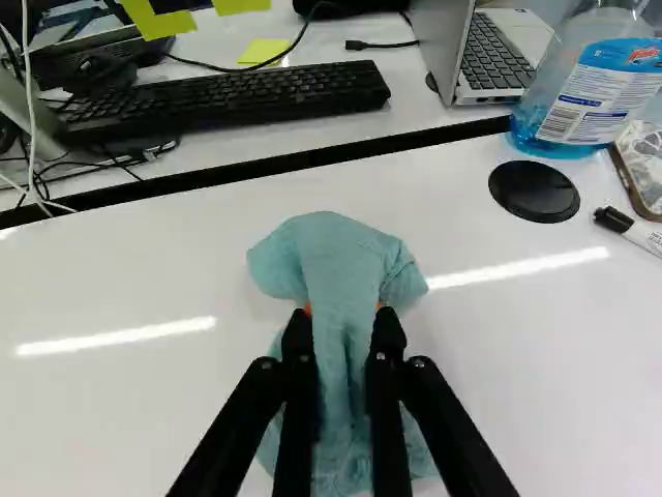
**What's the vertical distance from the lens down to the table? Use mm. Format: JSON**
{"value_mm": 201}

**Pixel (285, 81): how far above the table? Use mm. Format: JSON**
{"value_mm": 30}

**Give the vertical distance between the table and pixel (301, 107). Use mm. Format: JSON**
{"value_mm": 22}

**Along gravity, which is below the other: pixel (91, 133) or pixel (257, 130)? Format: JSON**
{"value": "pixel (257, 130)"}

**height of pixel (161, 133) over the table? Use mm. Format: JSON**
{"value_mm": 17}

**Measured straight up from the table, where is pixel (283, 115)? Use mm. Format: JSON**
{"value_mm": 15}

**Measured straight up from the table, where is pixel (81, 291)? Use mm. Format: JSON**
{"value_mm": 0}

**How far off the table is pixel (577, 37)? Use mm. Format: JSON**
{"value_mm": 110}

